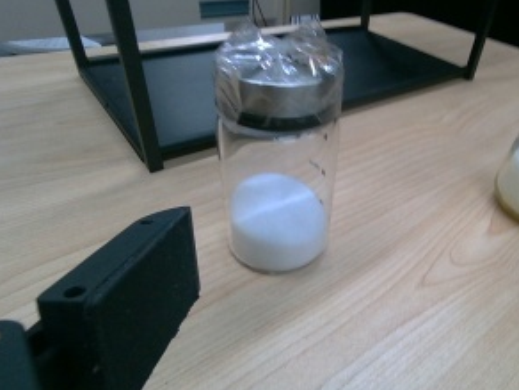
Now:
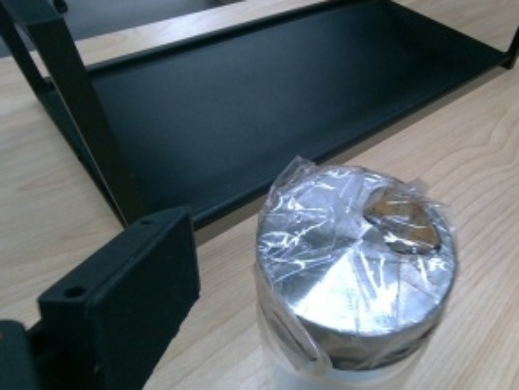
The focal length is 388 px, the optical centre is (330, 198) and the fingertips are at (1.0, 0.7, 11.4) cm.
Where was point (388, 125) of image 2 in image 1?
[359, 104]
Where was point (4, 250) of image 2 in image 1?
[40, 153]
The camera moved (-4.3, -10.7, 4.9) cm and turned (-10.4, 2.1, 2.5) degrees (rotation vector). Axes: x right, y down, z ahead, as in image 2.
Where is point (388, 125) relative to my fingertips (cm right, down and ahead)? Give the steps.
Same point in image 1: (359, 104)
Lens distortion: small
Corrected for the turn = (359, 104) rotated by (10.4, -2.1, -2.5) degrees = (340, 24)
Parallax in y = 24 − 125 = -101 px
Pixels from centre = 24 − 198 = -174 px
Depth = (focal length × move down − pixels from centre × move ahead) ÷ parallax = (388 × (-10.7) − (-174) × 4.9) ÷ (-101) = (-4151.6 − (-852.6)) ÷ (-101) = -3299 ÷ (-101) = 32.7 cm
Right of the camera = (x − centre x) × depth ÷ focal length = (388 − 330) × 32.7 ÷ 388 = 4.9 cm
Down from the camera = (y − centre y) × depth ÷ focal length = (125 − 198) × 32.7 ÷ 388 = -6.2 cm
From the fingertips = (right, down, depth) − fingertips = (4.9, -6.2, 32.7) − (1.0, 0.7, 11.4) = (3.9, -6.9, 21.3) cm
Between the fingers? no
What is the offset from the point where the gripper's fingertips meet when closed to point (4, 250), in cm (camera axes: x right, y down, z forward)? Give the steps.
Same point in image 1: (40, 153)
Lens distortion: small
Corrected for the turn = (40, 153) rotated by (10.4, -2.1, -2.5) degrees = (3, 91)
Parallax in y = 91 − 250 = -159 px
Pixels from centre = 91 − 198 = -107 px
Depth = (focal length × move down − pixels from centre × move ahead) ÷ parallax = (388 × (-10.7) − (-107) × 4.9) ÷ (-159) = (-4151.6 − (-524.3)) ÷ (-159) = -3627.3 ÷ (-159) = 22.8 cm
Right of the camera ≈ -19.4 cm
Down from the camera ≈ 3.1 cm
From the fingertips = (right, down, depth) − fingertips = (-19.4, 3.1, 22.8) − (1.0, 0.7, 11.4) = (-20.4, 2.4, 11.4) cm
Between the fingers? no
